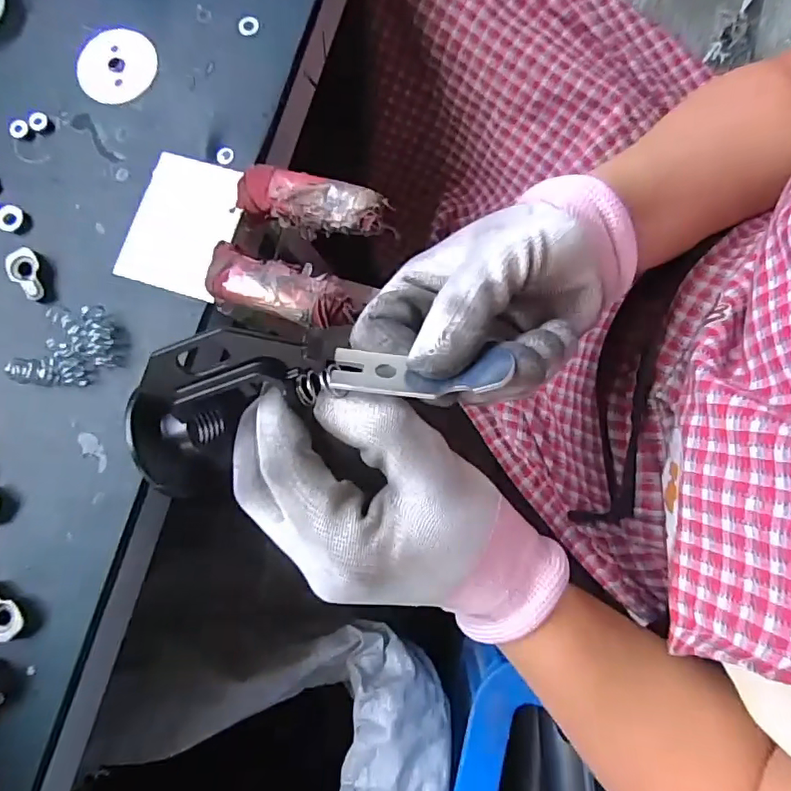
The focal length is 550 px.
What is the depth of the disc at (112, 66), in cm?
31.8
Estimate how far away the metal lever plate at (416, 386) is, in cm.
19.2
